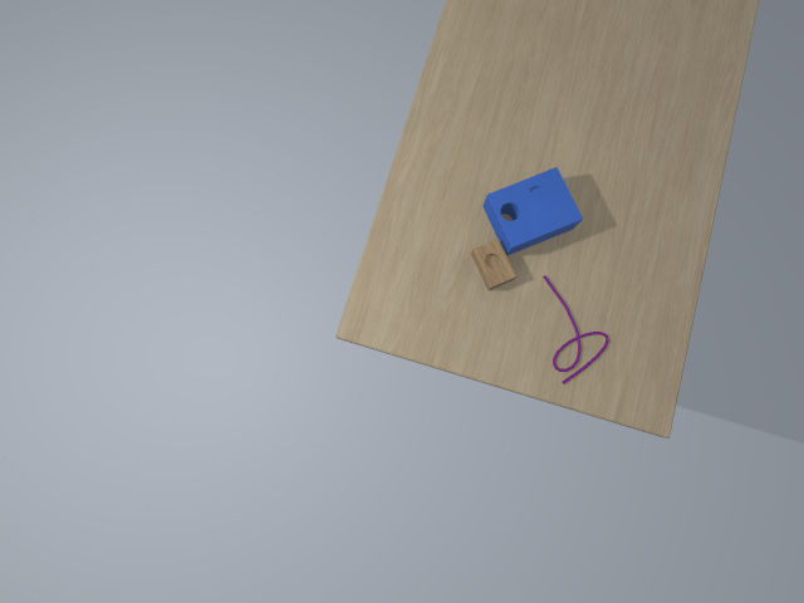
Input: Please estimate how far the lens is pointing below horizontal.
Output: Approximately 80°
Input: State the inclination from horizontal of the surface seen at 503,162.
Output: Approximately 0°
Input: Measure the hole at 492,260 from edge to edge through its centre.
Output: Approximately 2 centimetres
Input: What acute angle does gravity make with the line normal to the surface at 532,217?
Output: Approximately 0°
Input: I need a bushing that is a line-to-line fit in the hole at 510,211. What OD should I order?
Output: Approximately 3 centimetres
